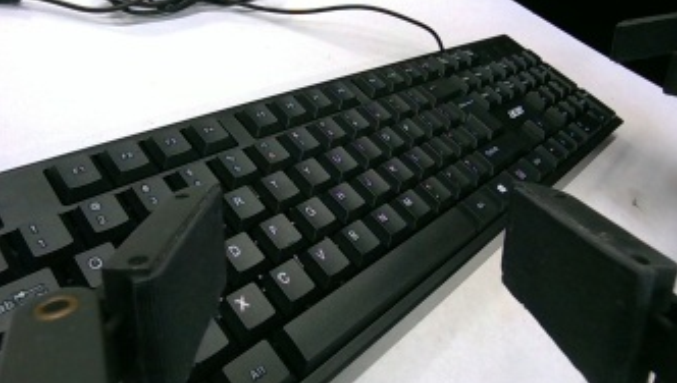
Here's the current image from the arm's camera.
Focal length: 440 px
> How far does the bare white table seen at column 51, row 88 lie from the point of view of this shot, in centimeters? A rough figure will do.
21 cm
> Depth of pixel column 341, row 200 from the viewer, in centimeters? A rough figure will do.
19 cm
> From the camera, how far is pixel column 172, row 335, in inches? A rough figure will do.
3 in
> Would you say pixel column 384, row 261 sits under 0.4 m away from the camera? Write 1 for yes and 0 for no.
1
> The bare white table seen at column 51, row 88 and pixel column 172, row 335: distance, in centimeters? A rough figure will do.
19 cm
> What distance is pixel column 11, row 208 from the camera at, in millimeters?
145 mm
